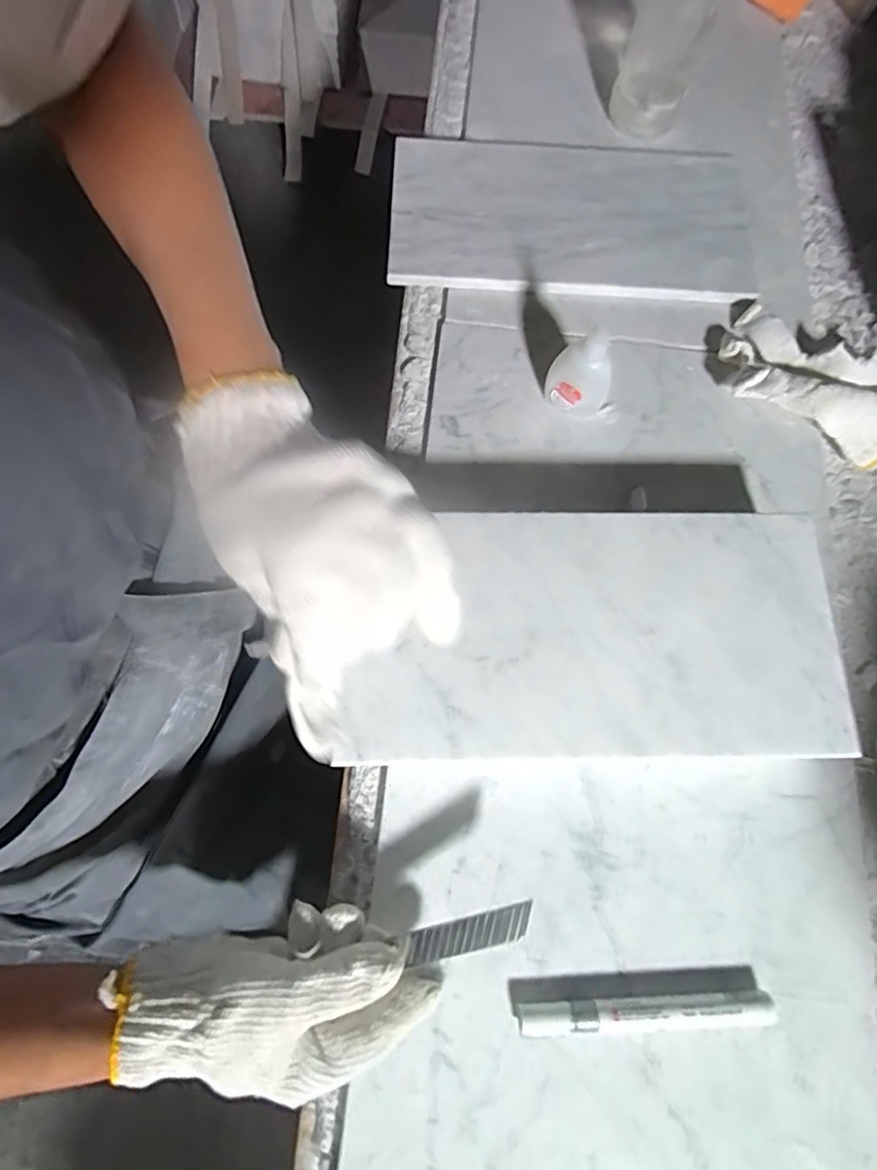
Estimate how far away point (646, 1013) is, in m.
0.321
